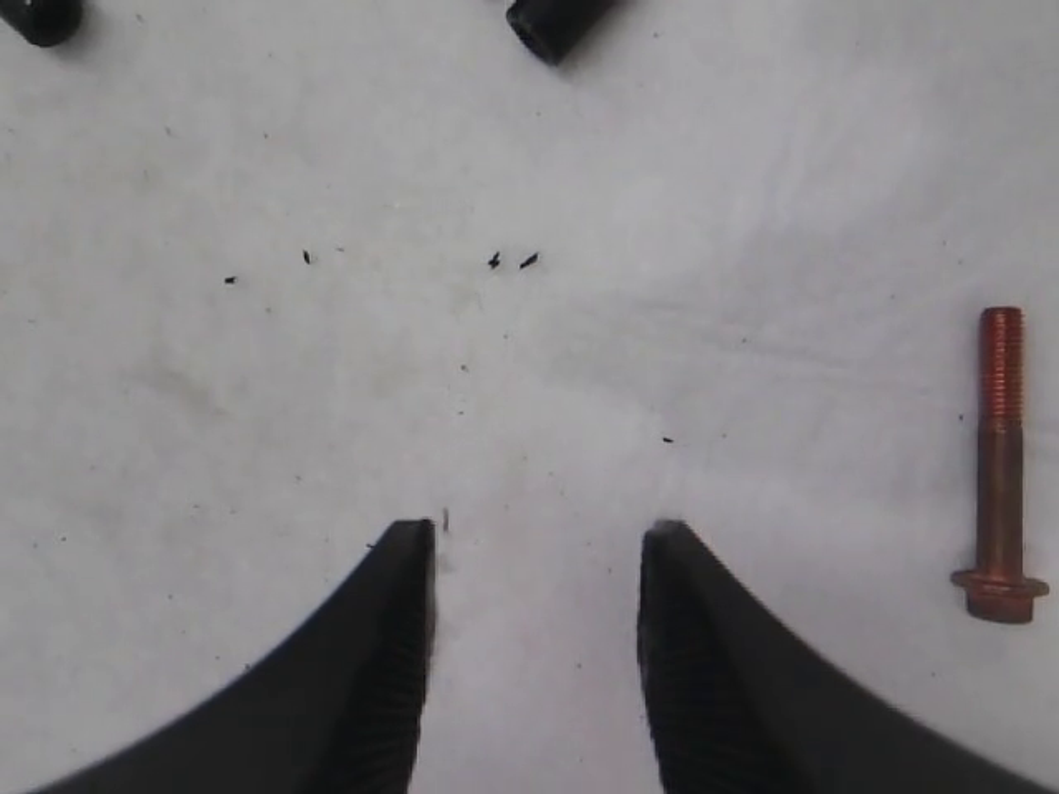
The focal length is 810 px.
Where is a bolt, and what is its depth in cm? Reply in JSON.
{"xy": [996, 465], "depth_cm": 19.7}
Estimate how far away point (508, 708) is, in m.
0.214
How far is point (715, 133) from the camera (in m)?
0.206
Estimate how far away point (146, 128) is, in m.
0.216
